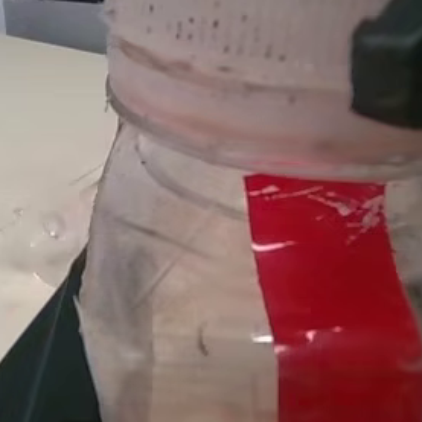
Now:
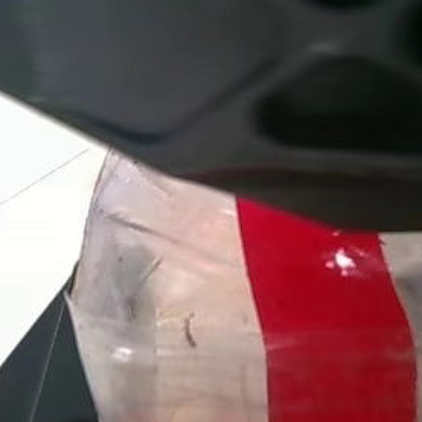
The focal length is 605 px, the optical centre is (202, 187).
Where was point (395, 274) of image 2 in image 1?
moved
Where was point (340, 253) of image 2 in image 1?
moved
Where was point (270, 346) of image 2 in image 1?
moved
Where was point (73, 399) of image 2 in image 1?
on the gripper
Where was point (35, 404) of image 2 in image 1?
on the gripper
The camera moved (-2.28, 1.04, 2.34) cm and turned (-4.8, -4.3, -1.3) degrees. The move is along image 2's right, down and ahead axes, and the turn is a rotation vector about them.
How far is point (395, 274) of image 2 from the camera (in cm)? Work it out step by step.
Match in image 1: it moved, so can't triangulate
Estimated depth ~ 6.3 cm
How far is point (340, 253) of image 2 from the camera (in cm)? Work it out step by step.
Match in image 1: it moved, so can't triangulate
Estimated depth ~ 6.4 cm
